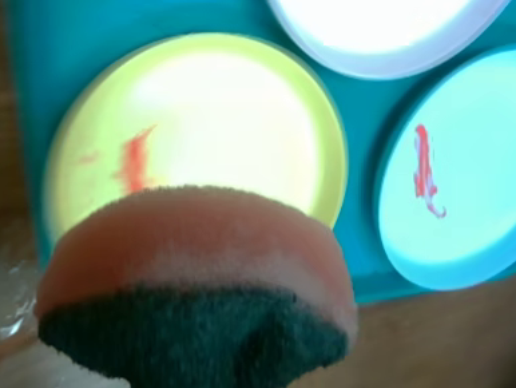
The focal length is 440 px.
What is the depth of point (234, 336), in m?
0.067
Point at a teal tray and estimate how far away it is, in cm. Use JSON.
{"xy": [92, 7], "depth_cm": 23.2}
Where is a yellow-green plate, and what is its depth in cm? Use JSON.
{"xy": [209, 113], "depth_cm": 27.0}
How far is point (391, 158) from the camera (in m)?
0.312
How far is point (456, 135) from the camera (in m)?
0.327
